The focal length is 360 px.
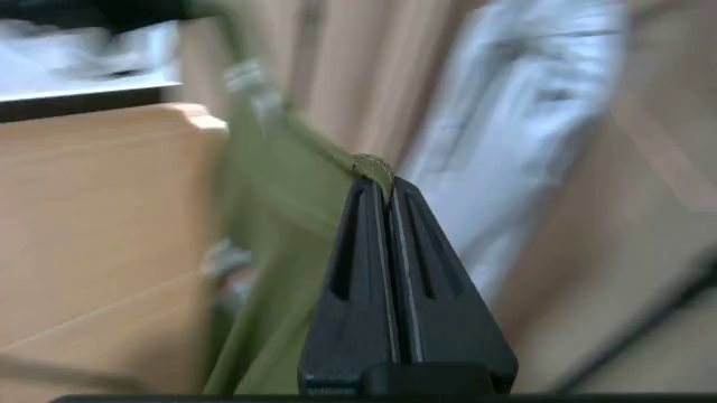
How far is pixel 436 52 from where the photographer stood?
0.718m

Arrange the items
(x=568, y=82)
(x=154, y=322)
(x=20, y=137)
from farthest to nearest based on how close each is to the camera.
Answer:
1. (x=20, y=137)
2. (x=154, y=322)
3. (x=568, y=82)

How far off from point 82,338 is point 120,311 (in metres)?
0.100

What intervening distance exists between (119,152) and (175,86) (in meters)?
0.558

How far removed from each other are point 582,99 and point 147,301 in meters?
1.131

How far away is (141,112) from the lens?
174.1 cm

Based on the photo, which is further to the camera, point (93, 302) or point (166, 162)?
point (166, 162)

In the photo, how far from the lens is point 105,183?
1327 millimetres

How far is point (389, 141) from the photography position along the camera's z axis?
0.927m

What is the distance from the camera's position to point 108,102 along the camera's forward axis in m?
1.641

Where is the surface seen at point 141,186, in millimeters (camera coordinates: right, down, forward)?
(-822, -67, 1362)

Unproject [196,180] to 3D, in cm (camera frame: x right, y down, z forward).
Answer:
(-65.9, -9.5, 146.9)

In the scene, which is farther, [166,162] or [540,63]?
[166,162]

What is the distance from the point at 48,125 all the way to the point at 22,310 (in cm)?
88.2

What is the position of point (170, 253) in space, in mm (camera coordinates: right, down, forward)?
(-607, 159, 1165)

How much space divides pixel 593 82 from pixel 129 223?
1345 millimetres

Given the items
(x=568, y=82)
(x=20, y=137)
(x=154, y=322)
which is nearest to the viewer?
(x=568, y=82)

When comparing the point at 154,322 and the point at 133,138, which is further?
the point at 133,138

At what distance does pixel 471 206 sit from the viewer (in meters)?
0.440

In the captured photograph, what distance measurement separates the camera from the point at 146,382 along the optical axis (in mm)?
876

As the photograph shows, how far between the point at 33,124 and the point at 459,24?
1678 mm

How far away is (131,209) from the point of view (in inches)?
49.71

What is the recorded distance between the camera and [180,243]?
120.2 centimetres
